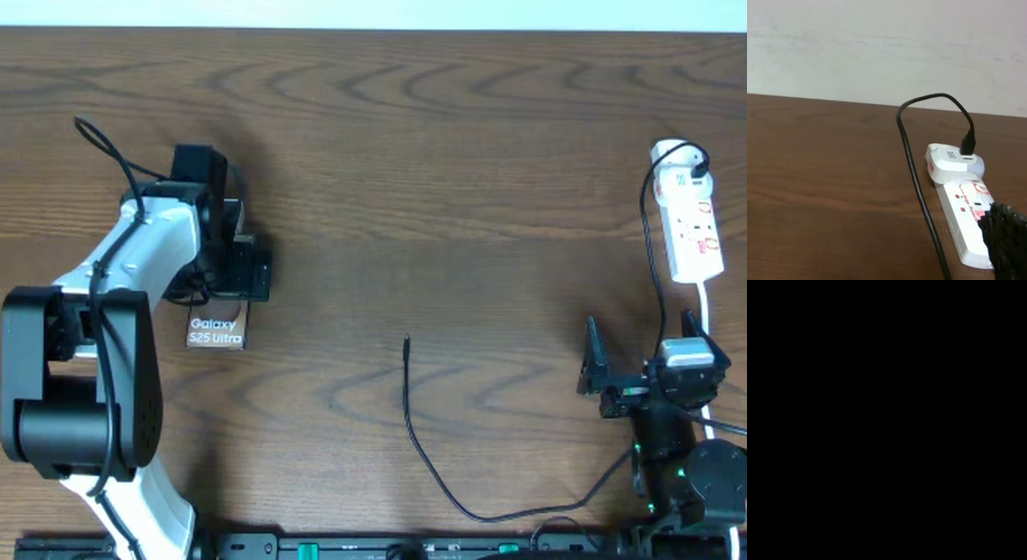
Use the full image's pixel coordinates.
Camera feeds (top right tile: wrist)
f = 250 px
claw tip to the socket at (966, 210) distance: 0.252 metres
